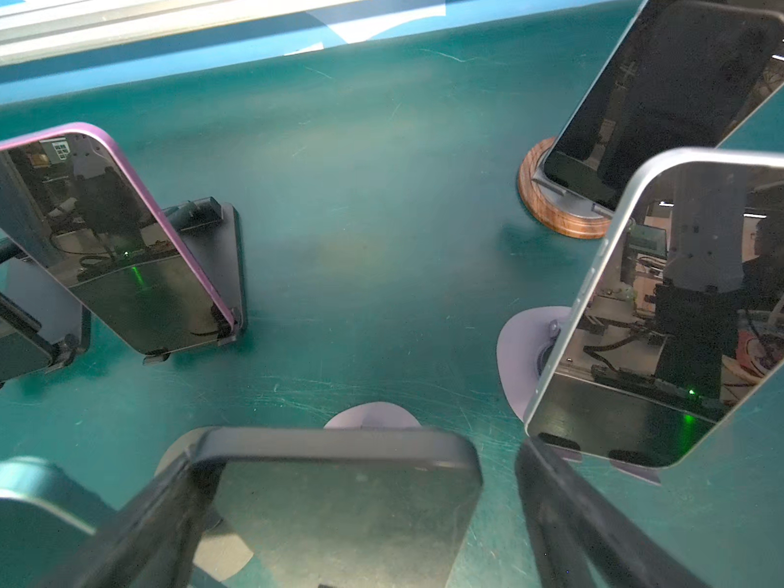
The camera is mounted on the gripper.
If the camera image is displayed rotated a half-turn, which side, right or left, would the purple-edged phone seen at (88, 239) be on relative to the silver-edged phone seen at (678, 305)?

right

If someone pokes the right side of the silver-edged phone seen at (678, 305) from the camera's perspective, does it slide farther or closer with respect to the purple-edged phone seen at (88, 239)?

closer

